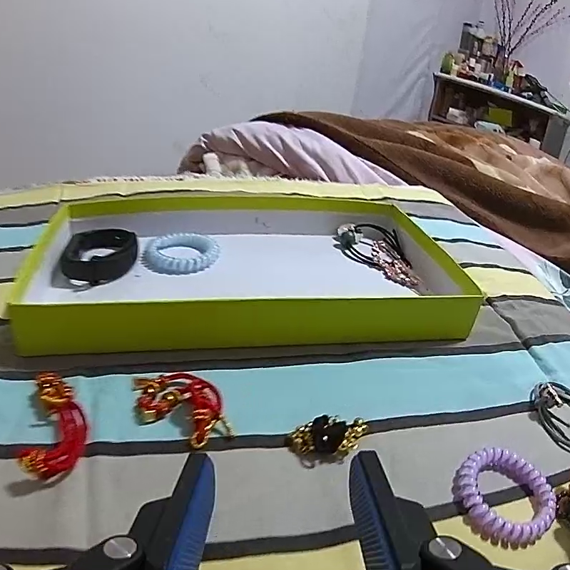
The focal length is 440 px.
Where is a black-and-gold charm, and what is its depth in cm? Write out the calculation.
Location: (327, 438)
Edges: (287, 437), (362, 437)
Size in the image = 362 - 287 = 75 px
True size ≈ 3.5 cm
Depth = focal length · true size / size in the image = 440 · 3.5 / 75 = 20.5 cm
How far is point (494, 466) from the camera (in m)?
0.192
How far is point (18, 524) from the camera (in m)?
0.142
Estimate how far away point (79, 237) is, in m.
0.290
